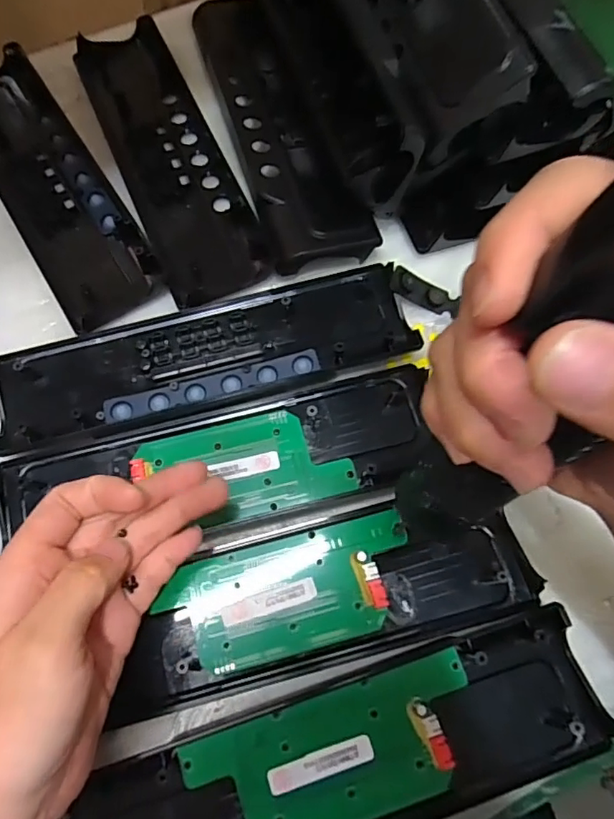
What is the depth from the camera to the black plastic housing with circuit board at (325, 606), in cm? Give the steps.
Edges: (109, 710), (544, 585)
Real size parallel to the image plane ≈ 23.1 cm
Size in the image = sqrt((544 - 109)^2 + (710 - 585)^2) = 453 px
Focal length ≈ 540 px
Distance = focal length * real size / size in the image = 540 * 23.1 / 453 = 27.5 cm
